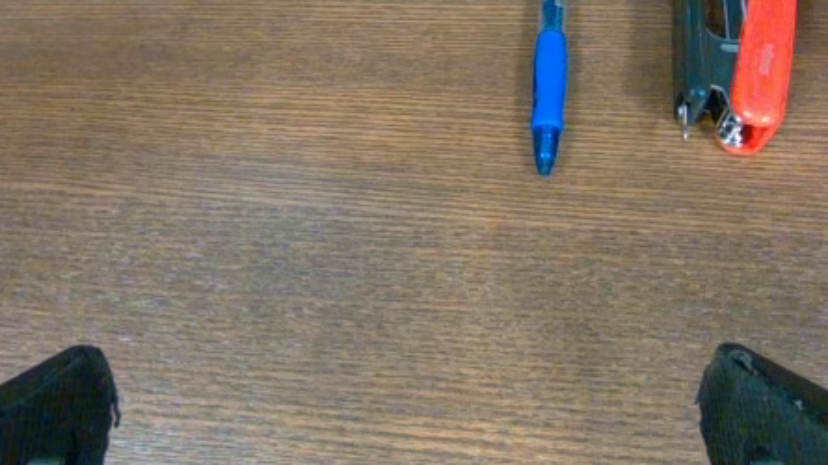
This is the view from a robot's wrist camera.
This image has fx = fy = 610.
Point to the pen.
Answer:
(547, 49)
